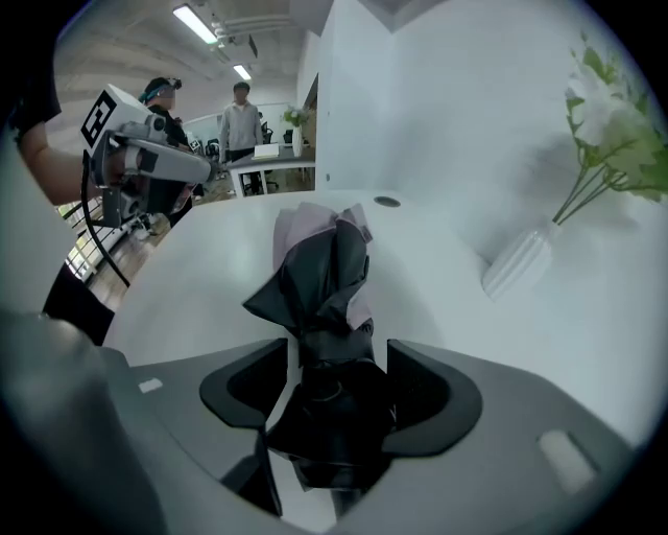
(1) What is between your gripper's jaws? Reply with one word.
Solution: Umbrella
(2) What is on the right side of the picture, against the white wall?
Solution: White flowers in a white vase
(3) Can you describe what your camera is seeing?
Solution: My gripper is around a dark folded bundle that looks like an umbrella above a white table, with a vase of white flowers to the right and people standing in a bright room behind.
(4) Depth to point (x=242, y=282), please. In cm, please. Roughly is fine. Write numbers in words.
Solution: seventeen centimetres
